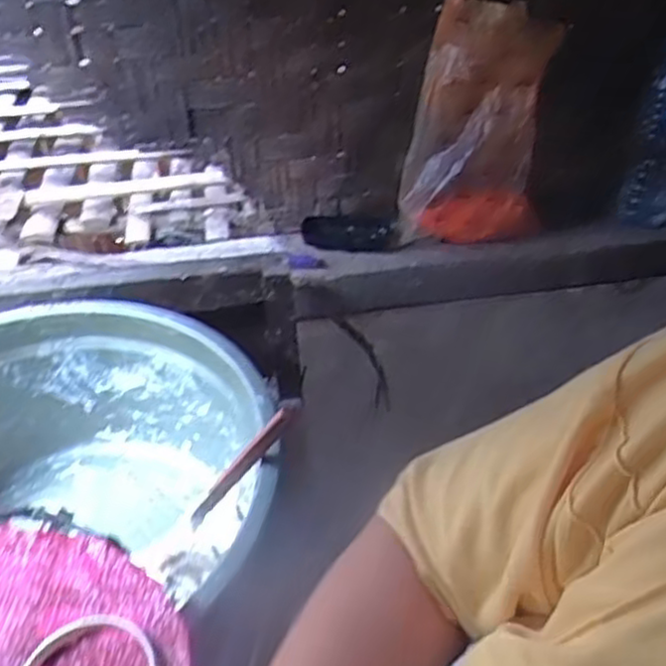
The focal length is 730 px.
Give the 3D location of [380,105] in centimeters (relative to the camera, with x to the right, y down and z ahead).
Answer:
(5.5, -26.3, 84.7)

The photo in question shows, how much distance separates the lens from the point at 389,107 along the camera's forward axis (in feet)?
2.776

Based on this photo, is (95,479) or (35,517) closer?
(35,517)

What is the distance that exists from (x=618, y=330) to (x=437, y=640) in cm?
73.7

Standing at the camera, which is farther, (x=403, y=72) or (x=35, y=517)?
(x=403, y=72)

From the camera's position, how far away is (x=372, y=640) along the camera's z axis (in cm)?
34.1

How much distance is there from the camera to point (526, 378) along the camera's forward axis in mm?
1022

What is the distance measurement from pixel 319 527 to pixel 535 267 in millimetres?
447

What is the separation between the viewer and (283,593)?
90.7 cm

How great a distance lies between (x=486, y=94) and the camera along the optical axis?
80.0cm

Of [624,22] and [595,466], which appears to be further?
[624,22]

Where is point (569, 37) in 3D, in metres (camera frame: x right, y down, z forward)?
(0.246, -0.308, 0.763)

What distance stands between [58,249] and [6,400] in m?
0.239

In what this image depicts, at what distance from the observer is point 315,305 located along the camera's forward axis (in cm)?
88.9

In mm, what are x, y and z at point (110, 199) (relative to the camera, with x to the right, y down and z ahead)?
(-299, -179, 982)

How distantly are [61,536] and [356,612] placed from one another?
0.881 ft

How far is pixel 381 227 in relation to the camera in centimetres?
92.7

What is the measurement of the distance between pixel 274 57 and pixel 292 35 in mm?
45

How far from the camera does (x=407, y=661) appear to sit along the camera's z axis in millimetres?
337

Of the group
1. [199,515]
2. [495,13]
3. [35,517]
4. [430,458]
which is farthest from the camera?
[495,13]

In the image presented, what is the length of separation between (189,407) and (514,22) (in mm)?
511

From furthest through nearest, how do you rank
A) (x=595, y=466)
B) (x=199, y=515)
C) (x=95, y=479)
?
(x=95, y=479) > (x=199, y=515) > (x=595, y=466)

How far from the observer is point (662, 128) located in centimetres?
84.0
